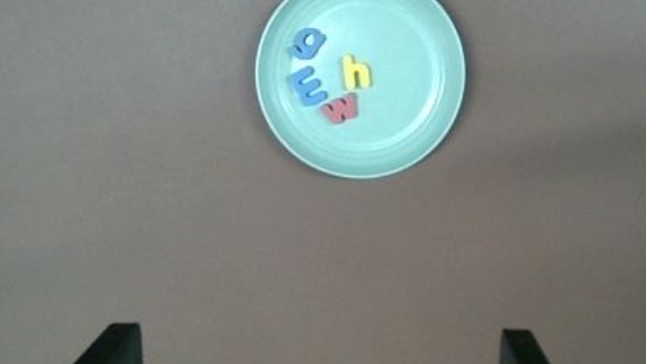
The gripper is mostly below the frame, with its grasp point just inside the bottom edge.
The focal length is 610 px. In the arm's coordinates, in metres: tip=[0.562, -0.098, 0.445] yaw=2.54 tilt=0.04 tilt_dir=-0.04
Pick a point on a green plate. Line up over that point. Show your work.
Green plate: pixel (361, 74)
Going straight down, the gripper lands at: (368, 141)
Error right in the picture ≈ -0.006 m
Error up in the picture ≈ 0.066 m
Picture right, in the arm's axes = (cos(yaw), sin(yaw)) = (cos(2.54), sin(2.54)) = (-0.824, 0.566)
Picture up, in the arm's axes = (-sin(yaw), cos(yaw)) = (-0.566, -0.824)
Move = error right · picture right + error up · picture up = -0.006 · (-0.824, 0.566) + 0.066 · (-0.566, -0.824) = (-0.032, -0.058) m
New position = tip + move = (0.562, -0.098) + (-0.032, -0.058) = (0.530, -0.156) m
Distance to move = √((-0.032)² + (-0.058)²) = 0.066 m
Lined up already (within 0.02 m)? 0.066 ≥ 0.02, so no
